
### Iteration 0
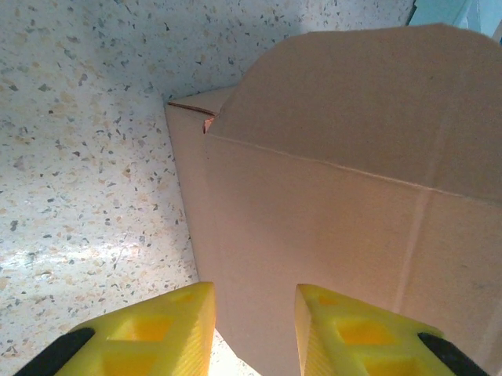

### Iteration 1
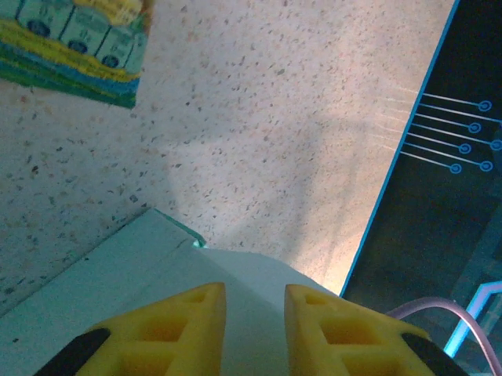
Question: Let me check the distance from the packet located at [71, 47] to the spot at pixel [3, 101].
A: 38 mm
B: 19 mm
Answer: A

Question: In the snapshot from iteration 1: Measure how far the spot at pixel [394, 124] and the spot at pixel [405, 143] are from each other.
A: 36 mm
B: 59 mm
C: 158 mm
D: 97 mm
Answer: C

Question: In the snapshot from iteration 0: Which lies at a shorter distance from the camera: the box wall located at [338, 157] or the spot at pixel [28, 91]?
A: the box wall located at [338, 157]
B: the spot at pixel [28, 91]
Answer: A

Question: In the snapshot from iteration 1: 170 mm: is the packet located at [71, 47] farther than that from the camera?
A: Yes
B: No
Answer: B

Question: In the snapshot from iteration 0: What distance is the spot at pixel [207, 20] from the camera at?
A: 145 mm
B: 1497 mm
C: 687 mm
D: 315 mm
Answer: A

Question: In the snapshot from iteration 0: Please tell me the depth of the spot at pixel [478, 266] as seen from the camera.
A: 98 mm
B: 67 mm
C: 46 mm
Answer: B

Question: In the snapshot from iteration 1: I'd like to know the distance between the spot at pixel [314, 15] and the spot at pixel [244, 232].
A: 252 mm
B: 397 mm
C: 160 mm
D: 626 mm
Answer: C

